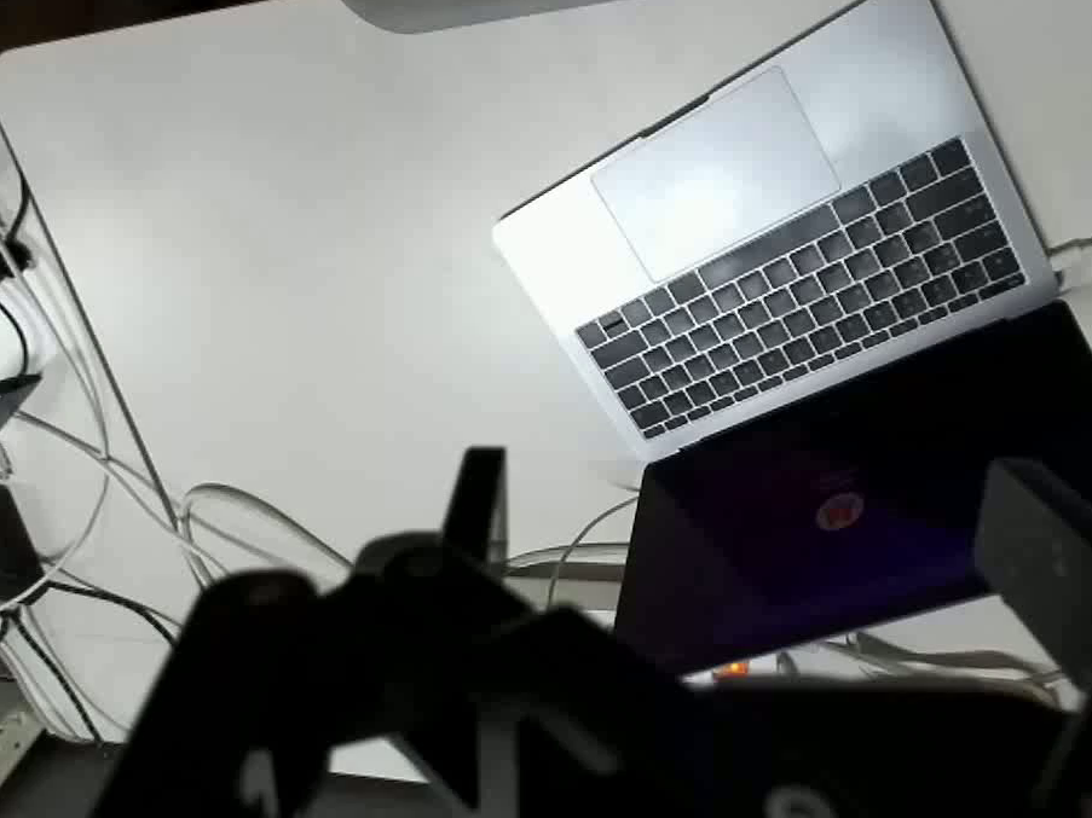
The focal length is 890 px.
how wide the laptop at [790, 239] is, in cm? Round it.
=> About 21 cm, judging by the image.
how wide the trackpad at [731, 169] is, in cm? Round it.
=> About 8 cm, judging by the image.
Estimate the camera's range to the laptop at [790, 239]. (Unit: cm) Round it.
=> I'd estimate 57 cm.
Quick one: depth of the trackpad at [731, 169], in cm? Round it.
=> Somewhere near 56 cm.
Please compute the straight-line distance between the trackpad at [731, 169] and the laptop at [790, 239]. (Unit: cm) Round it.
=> That's roughly 6 cm.
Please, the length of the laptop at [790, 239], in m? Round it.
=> Looks like 0.30 m.
